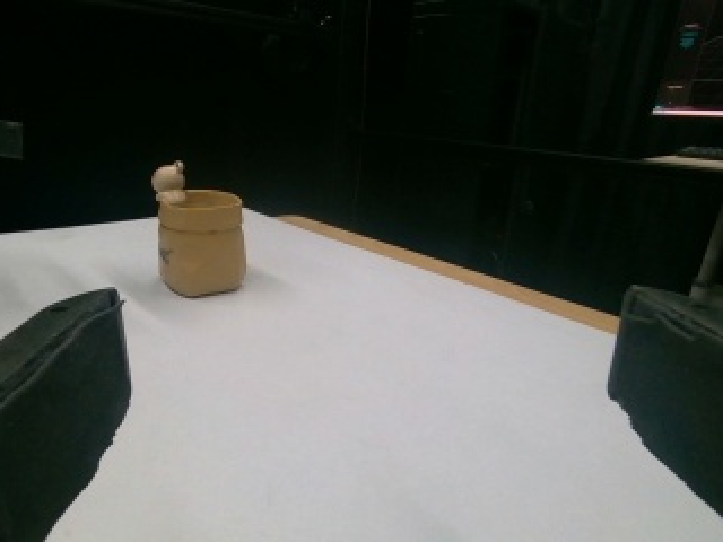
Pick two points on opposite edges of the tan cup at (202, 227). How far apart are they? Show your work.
Actual span ≈ 6.8 cm
Opposite edges: (158, 231), (242, 224)
Span in the image = √((242 - 158)² + (231 - 224)²) = 84 px
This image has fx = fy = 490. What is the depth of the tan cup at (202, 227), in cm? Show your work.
Depth = focal length × actual span / span in the image = 490 × 6.8 / 84 = 39.7 cm
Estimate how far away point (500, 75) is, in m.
1.560
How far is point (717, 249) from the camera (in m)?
1.335
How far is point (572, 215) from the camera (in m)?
1.769
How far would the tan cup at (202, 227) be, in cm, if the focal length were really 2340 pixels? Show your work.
Depth = focal length × actual span / span in the image = 2340 × 6.8 / 84 = 189.4 cm
